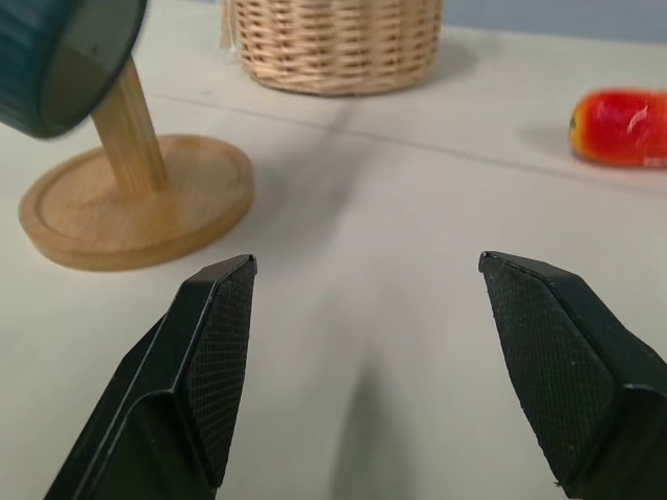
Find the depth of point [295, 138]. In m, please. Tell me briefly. 0.320 metres.
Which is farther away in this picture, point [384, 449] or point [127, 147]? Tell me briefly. Point [127, 147] is further away.
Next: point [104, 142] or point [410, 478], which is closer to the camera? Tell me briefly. point [410, 478]
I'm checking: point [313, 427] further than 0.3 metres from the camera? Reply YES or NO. NO
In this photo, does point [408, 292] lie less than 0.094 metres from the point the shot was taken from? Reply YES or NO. NO
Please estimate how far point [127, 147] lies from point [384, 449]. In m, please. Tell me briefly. 0.191 metres or so.
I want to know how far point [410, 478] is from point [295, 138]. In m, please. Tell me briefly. My estimate is 0.256 metres.
